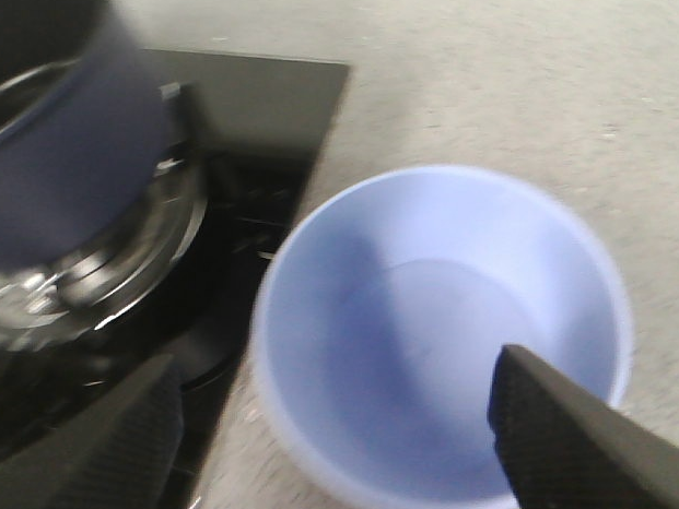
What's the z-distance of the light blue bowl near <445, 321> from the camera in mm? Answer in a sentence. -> Its depth is about 284 millimetres.
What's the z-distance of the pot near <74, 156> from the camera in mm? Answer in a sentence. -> Its depth is about 237 millimetres.
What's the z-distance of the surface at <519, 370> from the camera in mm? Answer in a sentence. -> Its depth is about 101 millimetres.
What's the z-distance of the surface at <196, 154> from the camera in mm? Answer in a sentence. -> Its depth is about 369 millimetres.
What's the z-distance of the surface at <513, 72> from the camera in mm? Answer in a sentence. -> Its depth is about 377 millimetres.
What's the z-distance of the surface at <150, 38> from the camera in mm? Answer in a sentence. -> Its depth is about 462 millimetres.
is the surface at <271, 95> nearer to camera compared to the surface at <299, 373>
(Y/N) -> N
